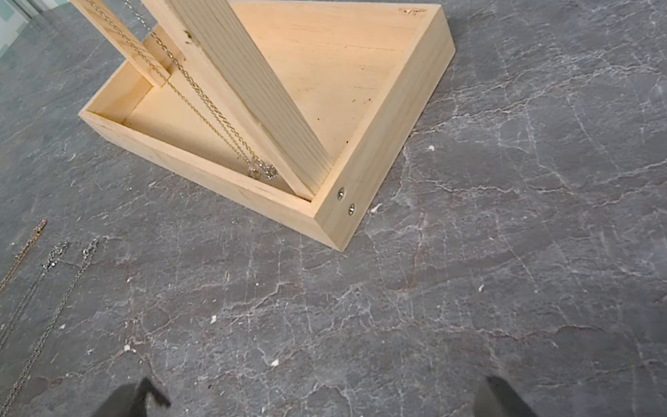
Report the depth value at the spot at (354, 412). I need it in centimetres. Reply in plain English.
Relative to the camera, the spot at (354, 412) sits at a depth of 23.1 cm.
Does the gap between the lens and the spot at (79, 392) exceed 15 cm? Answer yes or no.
Yes
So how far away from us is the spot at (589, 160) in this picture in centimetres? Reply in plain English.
The spot at (589, 160) appears at a camera distance of 24.4 cm.
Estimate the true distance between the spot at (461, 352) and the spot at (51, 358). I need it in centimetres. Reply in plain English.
The distance from the spot at (461, 352) to the spot at (51, 358) is 27.4 cm.
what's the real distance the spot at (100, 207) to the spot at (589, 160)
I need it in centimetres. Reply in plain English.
As the crow flies, the spot at (100, 207) to the spot at (589, 160) is 36.1 cm.
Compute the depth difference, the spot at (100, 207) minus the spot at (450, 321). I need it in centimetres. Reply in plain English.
How much farther the spot at (100, 207) is than the spot at (450, 321) from the camera: 16.8 cm.
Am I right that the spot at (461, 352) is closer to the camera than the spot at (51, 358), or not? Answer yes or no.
Yes
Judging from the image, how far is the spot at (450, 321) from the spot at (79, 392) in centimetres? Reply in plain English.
The distance of the spot at (450, 321) from the spot at (79, 392) is about 23.2 cm.
